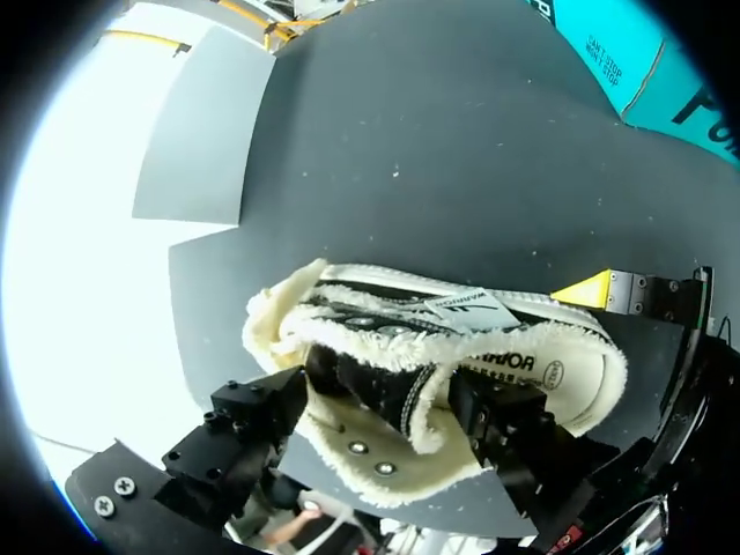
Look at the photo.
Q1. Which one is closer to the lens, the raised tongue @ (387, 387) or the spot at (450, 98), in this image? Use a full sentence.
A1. Weighing the raised tongue @ (387, 387) against the spot at (450, 98) for camera distance, the nearer is the raised tongue @ (387, 387).

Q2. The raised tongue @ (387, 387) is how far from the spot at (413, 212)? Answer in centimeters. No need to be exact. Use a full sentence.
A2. The distance of the spot at (413, 212) from the raised tongue @ (387, 387) is about 12 centimeters.

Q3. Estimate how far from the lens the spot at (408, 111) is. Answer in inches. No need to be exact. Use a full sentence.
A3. The distance between the lens and the spot at (408, 111) is 6 inches.

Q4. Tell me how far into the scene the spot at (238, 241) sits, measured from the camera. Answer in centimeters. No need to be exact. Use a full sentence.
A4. Measured from the camera, the spot at (238, 241) is 26 centimeters away.

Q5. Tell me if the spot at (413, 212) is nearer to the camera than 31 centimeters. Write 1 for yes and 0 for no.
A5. 1

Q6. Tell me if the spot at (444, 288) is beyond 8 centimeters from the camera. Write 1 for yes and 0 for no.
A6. 1

